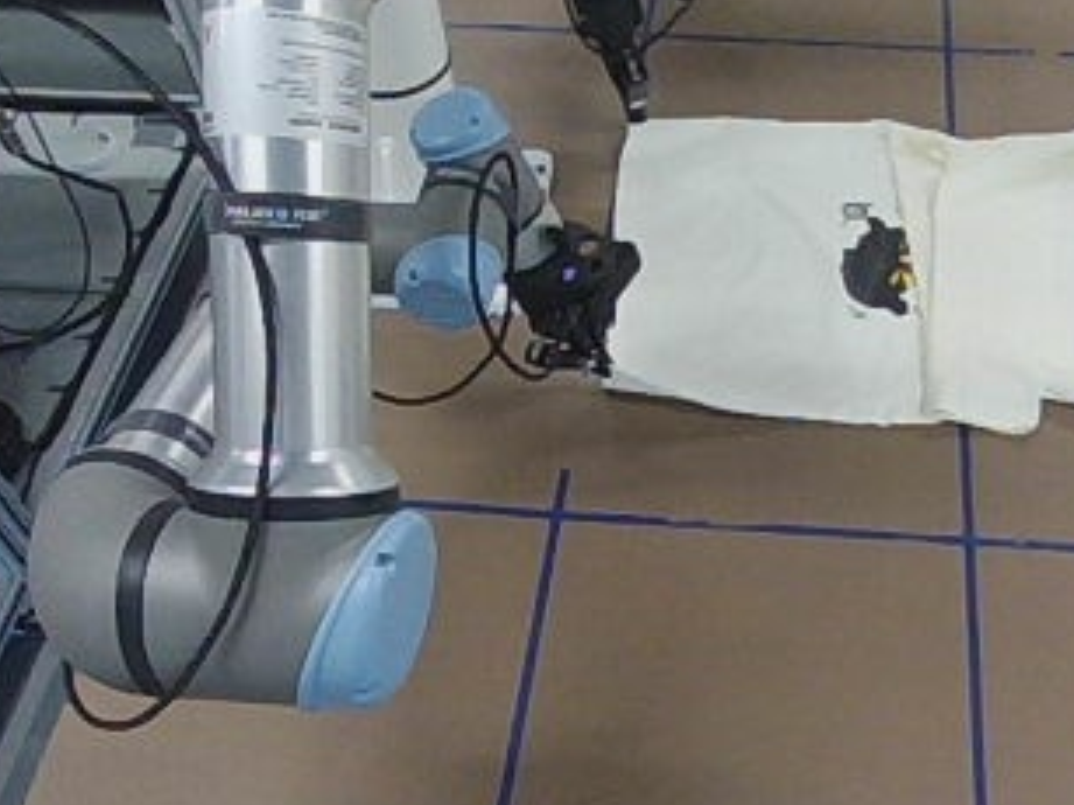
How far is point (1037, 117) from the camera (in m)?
1.626
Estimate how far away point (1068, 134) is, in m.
1.575
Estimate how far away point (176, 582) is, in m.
0.702
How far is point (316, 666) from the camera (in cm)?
70.2
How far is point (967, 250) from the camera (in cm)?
146.7
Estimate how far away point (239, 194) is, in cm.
66.9
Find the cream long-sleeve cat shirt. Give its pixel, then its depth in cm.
(813, 271), 145.3 cm
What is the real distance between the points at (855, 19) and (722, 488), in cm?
82.9
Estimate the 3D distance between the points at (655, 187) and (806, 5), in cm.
44.0
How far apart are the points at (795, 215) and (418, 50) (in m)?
0.464
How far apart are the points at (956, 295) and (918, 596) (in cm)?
40.3
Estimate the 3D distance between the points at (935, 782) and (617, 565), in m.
0.357
